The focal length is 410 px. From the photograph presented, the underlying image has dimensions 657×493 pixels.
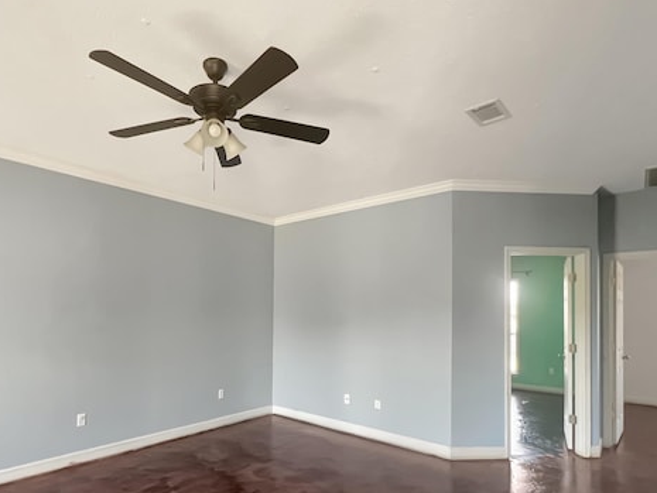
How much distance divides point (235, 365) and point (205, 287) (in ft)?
3.52

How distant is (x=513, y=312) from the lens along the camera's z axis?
7.77m

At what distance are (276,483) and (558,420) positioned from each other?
4118mm

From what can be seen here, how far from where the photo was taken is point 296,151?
11.2 feet

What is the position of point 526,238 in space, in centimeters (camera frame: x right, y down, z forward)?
(195, -6, 423)

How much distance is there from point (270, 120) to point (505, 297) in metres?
3.07

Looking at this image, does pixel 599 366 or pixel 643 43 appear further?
pixel 599 366

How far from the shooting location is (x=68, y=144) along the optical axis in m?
3.19

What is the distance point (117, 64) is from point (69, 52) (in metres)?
0.70

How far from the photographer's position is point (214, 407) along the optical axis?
4606mm

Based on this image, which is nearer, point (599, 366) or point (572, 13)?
point (572, 13)

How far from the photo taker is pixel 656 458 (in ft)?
13.5

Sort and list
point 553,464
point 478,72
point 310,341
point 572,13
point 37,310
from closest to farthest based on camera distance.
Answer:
1. point 572,13
2. point 478,72
3. point 37,310
4. point 553,464
5. point 310,341

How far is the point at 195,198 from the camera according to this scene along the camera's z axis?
15.3ft

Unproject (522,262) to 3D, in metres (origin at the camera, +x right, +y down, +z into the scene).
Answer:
(3.51, 0.33, 7.74)

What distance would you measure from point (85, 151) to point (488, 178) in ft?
12.0

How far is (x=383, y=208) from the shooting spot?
4.71 meters

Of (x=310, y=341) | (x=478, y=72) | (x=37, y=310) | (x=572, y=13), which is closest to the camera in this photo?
(x=572, y=13)

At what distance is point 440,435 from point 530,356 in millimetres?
4243

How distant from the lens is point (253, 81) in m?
1.83

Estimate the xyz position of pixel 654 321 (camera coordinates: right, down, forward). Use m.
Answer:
(4.99, 1.19, 6.58)

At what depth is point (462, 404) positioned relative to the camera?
157 inches

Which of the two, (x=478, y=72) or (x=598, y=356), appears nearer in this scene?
(x=478, y=72)
